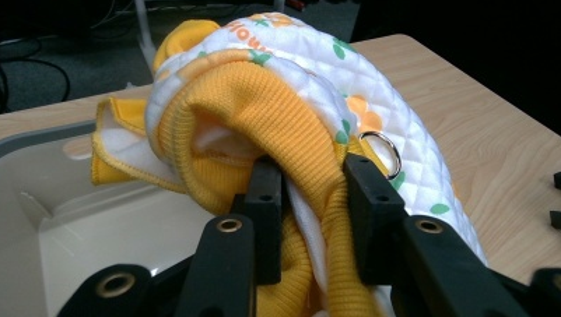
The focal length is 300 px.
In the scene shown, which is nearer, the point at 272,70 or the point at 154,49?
the point at 272,70

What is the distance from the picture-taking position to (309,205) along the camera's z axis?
0.303 feet

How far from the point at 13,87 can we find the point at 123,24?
2.119 ft

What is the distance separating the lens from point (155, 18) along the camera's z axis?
1.724 metres

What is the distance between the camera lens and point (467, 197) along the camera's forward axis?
0.376 m

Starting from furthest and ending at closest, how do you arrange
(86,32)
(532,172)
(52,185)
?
(86,32) → (532,172) → (52,185)

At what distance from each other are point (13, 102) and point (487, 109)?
1.568 meters

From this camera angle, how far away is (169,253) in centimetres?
27.4

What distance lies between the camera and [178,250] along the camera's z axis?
27.8cm

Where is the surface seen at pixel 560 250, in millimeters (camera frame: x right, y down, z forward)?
(320, 106, 344)

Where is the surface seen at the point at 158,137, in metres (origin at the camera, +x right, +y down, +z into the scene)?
(-0.039, -0.007, 0.097)

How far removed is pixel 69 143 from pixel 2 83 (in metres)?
1.409

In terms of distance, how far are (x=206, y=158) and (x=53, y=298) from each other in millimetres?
234

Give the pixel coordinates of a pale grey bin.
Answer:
(48,203)

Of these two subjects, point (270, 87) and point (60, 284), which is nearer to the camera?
point (270, 87)

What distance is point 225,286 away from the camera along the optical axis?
2.07 inches

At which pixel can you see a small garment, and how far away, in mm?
(293,83), 94 mm

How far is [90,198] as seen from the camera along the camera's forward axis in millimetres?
295

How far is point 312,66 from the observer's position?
5.33 inches
